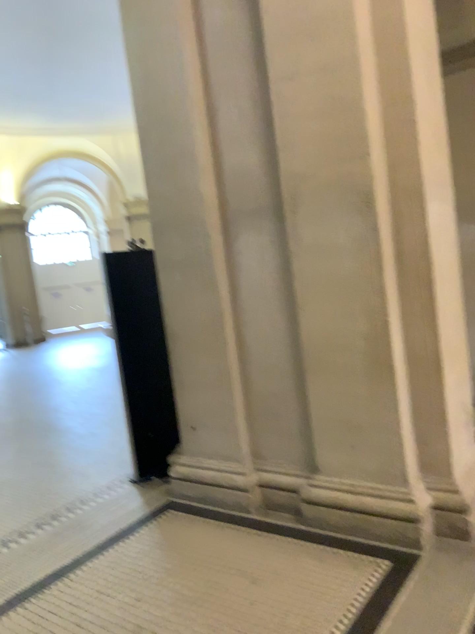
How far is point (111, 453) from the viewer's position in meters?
4.82

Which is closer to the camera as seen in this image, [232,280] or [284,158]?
[284,158]

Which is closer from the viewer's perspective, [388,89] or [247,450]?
[388,89]

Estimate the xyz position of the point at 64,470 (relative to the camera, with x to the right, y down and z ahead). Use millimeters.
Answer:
(-1512, 1348, 4551)

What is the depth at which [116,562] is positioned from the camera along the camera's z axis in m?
2.93

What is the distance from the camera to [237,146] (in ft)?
10.5

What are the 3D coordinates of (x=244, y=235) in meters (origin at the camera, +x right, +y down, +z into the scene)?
(0.04, -0.50, 3.25)

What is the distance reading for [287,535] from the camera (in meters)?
3.01

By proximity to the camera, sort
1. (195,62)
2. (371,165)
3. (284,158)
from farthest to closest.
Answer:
(195,62)
(284,158)
(371,165)

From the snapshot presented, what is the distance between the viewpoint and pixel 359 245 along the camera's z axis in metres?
2.72

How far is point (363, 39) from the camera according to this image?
2646mm

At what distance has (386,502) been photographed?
2781mm

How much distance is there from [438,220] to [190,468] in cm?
225

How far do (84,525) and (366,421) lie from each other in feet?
6.54

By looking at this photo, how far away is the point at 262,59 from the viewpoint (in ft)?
9.91

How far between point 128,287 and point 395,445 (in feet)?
7.79

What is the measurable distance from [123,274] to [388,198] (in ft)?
7.28

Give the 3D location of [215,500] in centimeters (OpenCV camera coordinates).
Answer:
(-15, 121, 343)

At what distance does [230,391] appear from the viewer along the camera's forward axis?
340 centimetres

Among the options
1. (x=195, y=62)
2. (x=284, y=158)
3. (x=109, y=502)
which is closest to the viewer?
(x=284, y=158)

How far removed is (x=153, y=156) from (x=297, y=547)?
2541 millimetres

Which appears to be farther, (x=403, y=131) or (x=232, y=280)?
(x=232, y=280)

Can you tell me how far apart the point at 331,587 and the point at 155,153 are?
2.71 meters
